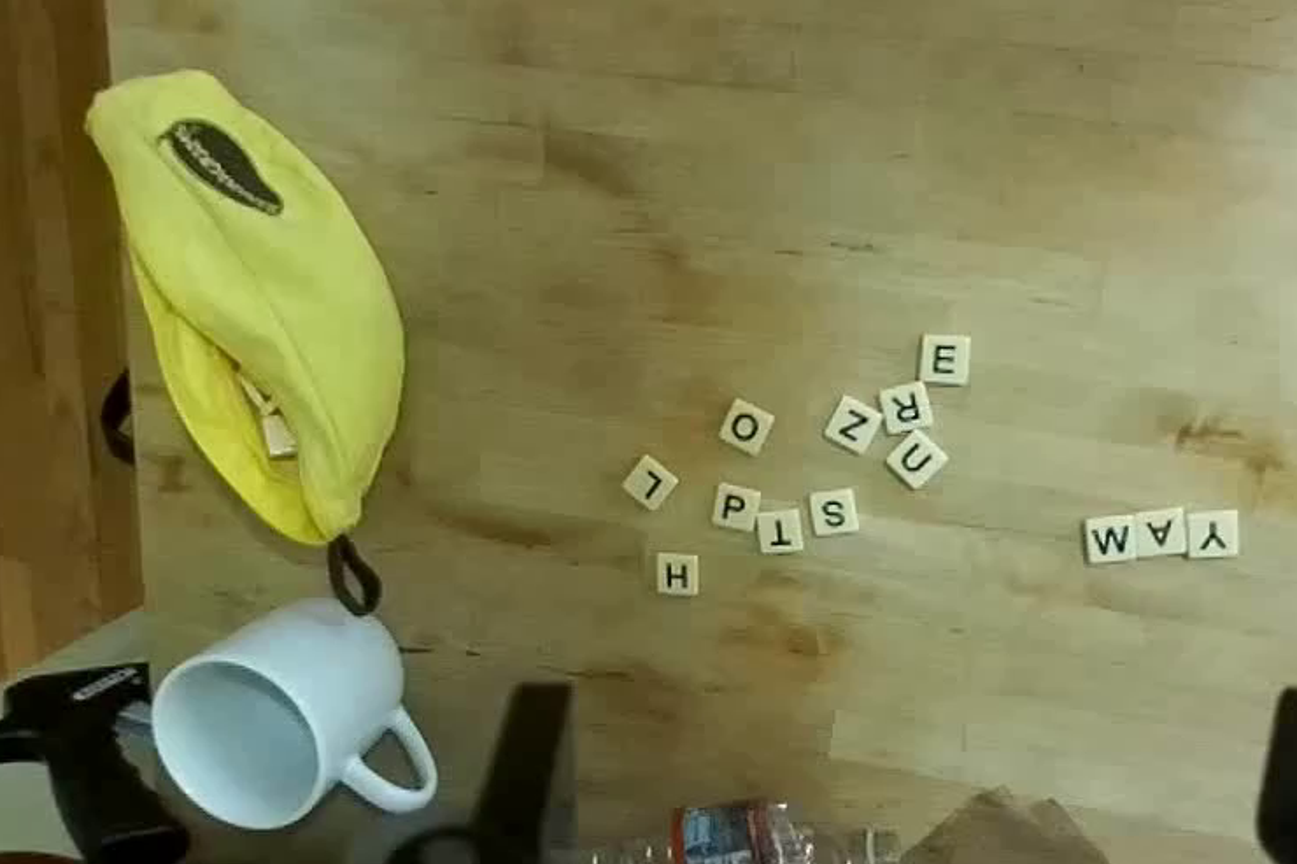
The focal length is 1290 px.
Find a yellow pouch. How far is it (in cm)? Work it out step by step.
Position in the image: (269, 302)
Edge pixels: (196, 73), (340, 535)
Size in the image = √((340 - 196)² + (535 - 73)²) = 484 px
Real size ≈ 20.5 cm
Distance = focal length · real size / size in the image = 1290 · 20.5 / 484 = 54.6 cm
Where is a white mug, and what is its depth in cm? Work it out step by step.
Position in the image: (237, 749)
Edge pixels: (164, 769), (403, 691)
Size in the image = √((403 - 164)² + (769 - 691)²) = 251 px
Real size ≈ 11.0 cm
Distance = focal length · real size / size in the image = 1290 · 11.0 / 251 = 56.5 cm
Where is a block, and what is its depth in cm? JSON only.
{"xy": [915, 460], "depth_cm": 53.0}
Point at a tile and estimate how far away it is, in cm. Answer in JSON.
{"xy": [651, 481], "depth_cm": 56.4}
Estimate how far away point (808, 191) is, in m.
0.51
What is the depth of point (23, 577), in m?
1.83
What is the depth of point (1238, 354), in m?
0.49
